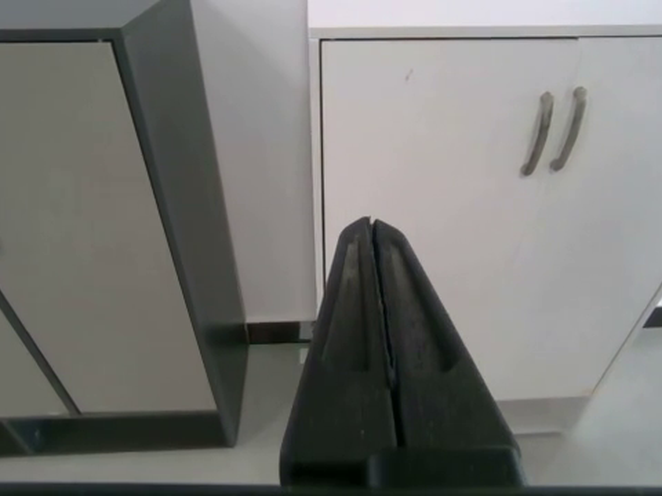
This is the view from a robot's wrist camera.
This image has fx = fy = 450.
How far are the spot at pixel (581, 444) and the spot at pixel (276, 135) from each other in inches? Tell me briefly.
Straight line: 32.4 in.

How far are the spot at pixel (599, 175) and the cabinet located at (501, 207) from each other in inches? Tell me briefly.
Straight line: 4.5 in.

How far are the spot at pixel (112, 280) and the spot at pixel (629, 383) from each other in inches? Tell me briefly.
Straight line: 40.8 in.

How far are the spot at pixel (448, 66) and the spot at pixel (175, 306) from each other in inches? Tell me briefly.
Straight line: 17.7 in.

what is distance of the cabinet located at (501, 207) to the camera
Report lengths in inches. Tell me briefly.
Around 21.2 in.

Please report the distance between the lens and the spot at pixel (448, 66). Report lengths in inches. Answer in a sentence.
The camera is 17.2 in from the spot at pixel (448, 66).

